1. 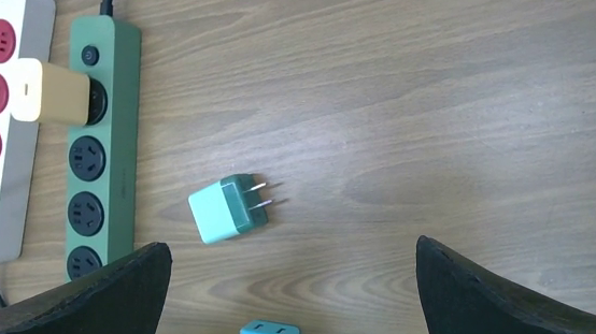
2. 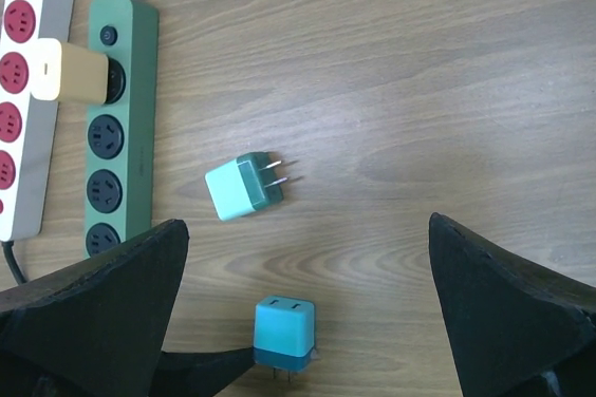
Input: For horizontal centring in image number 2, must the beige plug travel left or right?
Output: right
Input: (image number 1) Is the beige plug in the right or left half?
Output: left
